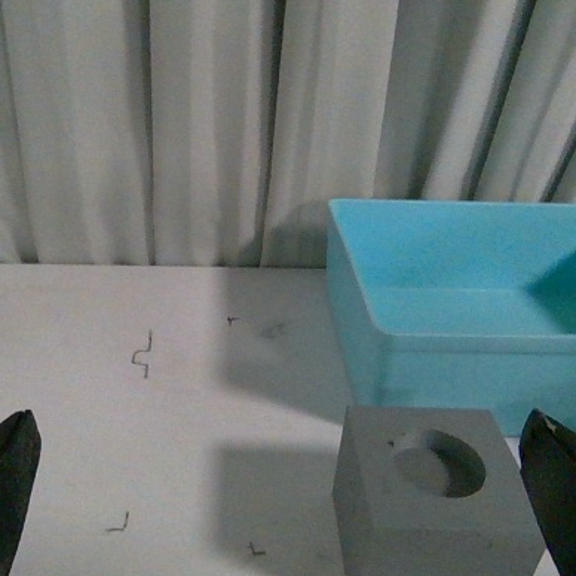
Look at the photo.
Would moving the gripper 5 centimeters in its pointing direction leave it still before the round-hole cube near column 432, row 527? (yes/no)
Yes.

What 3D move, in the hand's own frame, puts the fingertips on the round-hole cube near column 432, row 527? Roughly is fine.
10 centimeters right, 18 centimeters down, 12 centimeters forward.

